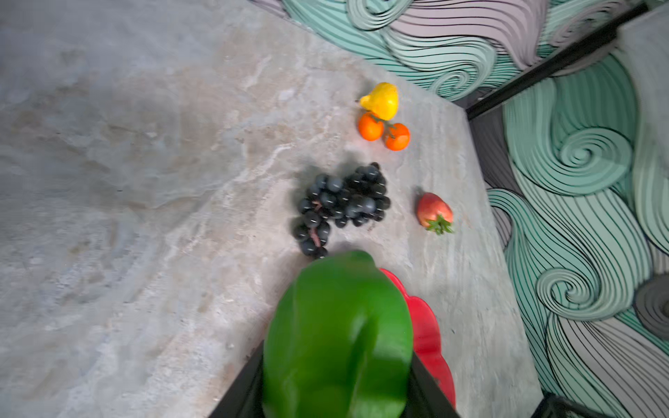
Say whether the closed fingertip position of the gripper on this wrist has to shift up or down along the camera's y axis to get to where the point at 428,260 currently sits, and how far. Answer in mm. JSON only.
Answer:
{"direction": "down", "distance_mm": 28}

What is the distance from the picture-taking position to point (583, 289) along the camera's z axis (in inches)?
21.40

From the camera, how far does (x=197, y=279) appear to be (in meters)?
0.22

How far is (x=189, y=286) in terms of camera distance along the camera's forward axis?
21.4 centimetres

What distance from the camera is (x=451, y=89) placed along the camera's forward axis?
0.63 m

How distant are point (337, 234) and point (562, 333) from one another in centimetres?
66.1

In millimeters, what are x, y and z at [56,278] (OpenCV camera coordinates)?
(-199, 44, 170)

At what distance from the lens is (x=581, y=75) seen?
0.54 meters

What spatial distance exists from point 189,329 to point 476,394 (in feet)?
1.55

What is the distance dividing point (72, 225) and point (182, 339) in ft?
0.39

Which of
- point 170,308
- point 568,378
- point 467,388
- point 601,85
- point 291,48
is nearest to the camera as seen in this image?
point 170,308

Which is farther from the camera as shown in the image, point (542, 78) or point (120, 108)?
point (542, 78)

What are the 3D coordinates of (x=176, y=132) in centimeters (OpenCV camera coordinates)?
(-15.6, -7.7, 23.8)

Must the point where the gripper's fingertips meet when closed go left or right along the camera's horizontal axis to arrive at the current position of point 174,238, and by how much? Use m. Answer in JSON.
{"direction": "left", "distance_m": 0.143}

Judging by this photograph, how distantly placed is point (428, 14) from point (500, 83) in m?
0.35

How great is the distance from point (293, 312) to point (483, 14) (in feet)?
2.01

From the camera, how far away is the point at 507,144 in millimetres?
651

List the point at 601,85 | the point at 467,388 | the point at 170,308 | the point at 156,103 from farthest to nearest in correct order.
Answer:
the point at 601,85 > the point at 467,388 > the point at 156,103 > the point at 170,308

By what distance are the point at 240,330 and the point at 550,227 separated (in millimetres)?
736

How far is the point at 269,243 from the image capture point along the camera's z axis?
26.5 cm

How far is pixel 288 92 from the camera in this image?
0.33 meters

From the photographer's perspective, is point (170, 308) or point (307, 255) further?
point (307, 255)

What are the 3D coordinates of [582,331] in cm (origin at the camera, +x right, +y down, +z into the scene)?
(59.0, 25.9, 54.6)

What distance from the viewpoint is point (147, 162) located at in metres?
0.22

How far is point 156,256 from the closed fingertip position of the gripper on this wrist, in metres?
0.19

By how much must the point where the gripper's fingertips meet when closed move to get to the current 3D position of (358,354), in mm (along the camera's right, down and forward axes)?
(8, -14, -30)

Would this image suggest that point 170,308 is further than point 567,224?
No
